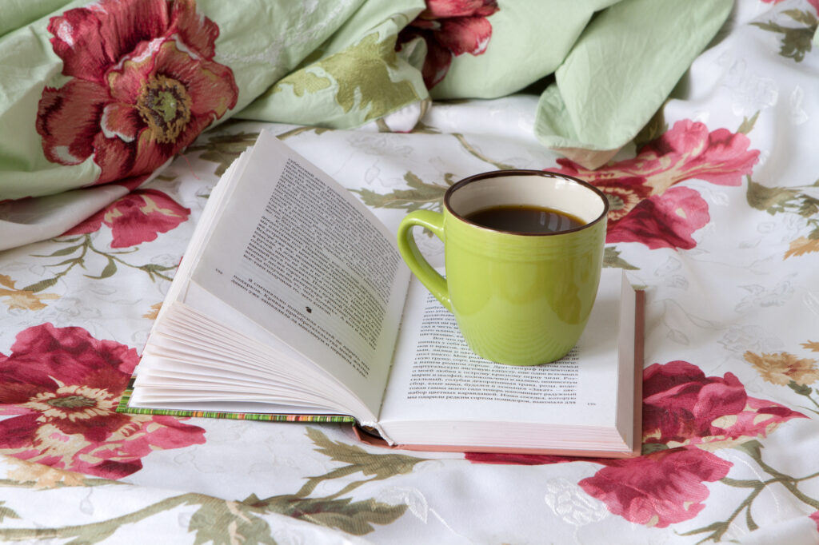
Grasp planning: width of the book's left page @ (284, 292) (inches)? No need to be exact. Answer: 5 inches
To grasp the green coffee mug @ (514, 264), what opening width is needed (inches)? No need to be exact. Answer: Something like 4 inches.
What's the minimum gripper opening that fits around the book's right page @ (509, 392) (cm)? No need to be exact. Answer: I'd estimate 12 centimeters.
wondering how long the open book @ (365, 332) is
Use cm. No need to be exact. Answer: It's 24 centimeters long.
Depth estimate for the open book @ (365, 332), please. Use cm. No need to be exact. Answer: Roughly 62 centimeters.
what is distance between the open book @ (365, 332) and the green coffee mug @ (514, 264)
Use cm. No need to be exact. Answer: Roughly 9 centimeters in a straight line.
